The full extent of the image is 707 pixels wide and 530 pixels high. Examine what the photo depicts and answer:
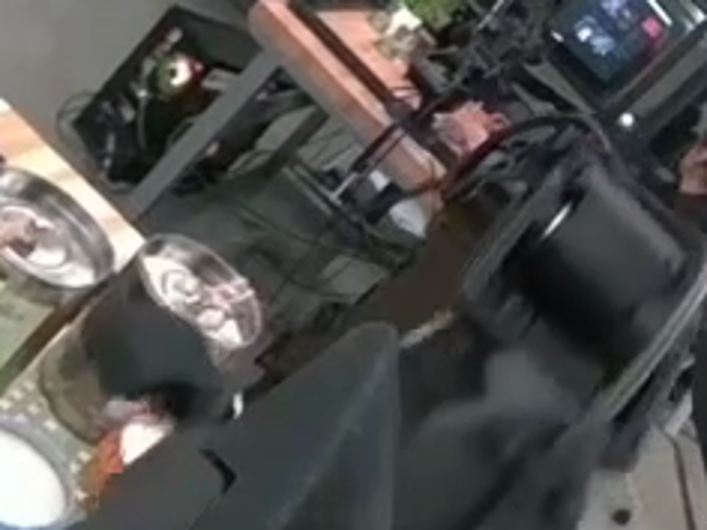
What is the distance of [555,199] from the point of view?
0.329 meters

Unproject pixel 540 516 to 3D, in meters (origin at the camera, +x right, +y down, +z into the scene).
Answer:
(0.055, 0.073, 0.283)

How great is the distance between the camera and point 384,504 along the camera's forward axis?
3.88 inches

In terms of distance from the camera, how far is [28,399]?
1.587 ft

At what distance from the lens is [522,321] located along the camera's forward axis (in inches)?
12.70

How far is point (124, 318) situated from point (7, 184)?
0.080 meters

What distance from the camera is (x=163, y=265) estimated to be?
0.505m

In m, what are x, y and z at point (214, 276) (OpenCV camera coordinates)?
(-0.072, 0.006, 0.530)

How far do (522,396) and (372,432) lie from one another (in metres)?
0.199

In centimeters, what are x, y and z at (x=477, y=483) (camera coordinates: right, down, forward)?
(3.5, 6.0, 26.9)

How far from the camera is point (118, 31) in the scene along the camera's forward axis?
3503mm

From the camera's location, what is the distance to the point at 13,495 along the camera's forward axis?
1.399 ft

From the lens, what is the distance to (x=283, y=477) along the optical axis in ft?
0.235

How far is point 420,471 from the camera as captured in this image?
0.268m
